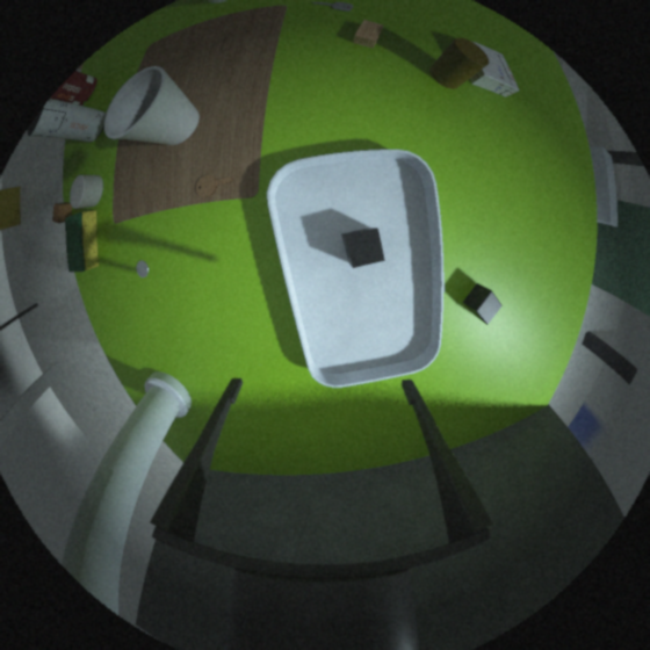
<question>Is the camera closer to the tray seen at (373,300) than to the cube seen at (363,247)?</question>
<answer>no</answer>
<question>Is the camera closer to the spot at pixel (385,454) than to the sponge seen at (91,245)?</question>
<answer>no</answer>
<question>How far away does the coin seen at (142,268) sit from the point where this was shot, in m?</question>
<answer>0.215 metres</answer>
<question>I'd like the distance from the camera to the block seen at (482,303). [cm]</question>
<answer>21.4 centimetres</answer>
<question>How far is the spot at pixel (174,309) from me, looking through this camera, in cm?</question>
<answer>24.4 centimetres</answer>
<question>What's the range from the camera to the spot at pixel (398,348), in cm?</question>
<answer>27.1 centimetres</answer>
